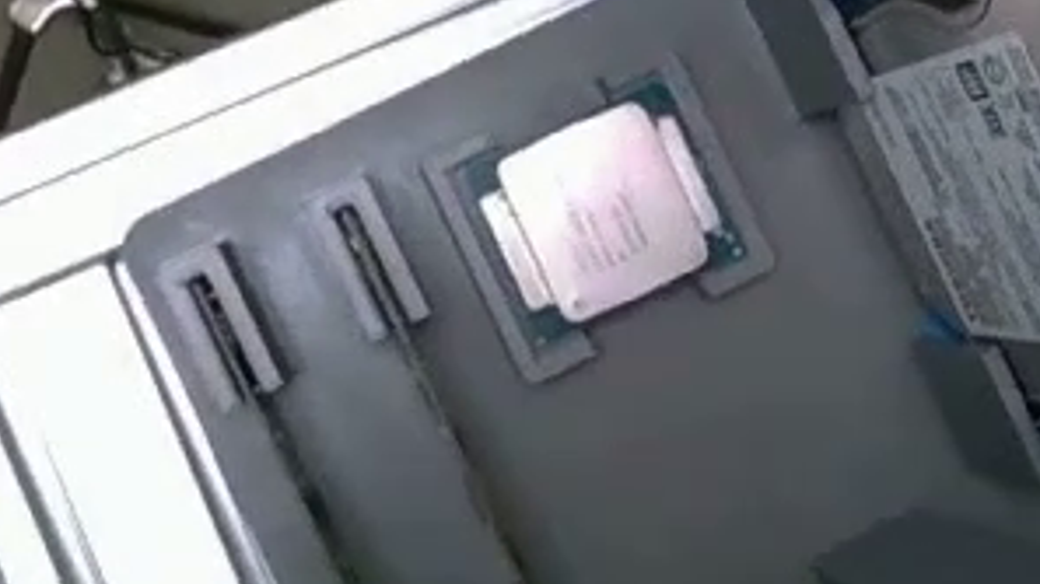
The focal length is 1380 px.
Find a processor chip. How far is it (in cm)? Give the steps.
Location: (604, 208)
Edges: (501, 259), (699, 169)
Span in pixels = √((699 − 501)² + (259 − 169)²) = 217 px
True span ≈ 5.0 cm
Distance from the camera = focal length × true span ÷ span in pixels = 1380 × 5.0 ÷ 217 = 31.8 cm
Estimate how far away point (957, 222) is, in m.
0.29
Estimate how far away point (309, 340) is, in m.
0.33
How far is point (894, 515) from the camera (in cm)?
33.1
